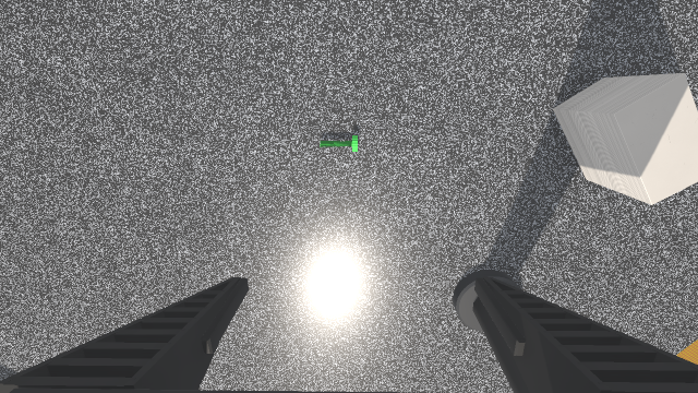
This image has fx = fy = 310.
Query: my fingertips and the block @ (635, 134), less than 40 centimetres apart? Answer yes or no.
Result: Yes.
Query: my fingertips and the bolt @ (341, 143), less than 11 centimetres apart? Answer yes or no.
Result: No.
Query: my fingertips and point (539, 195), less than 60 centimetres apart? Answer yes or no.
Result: Yes.
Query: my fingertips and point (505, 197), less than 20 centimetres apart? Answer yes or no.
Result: No.
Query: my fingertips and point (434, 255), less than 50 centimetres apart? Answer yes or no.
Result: Yes.
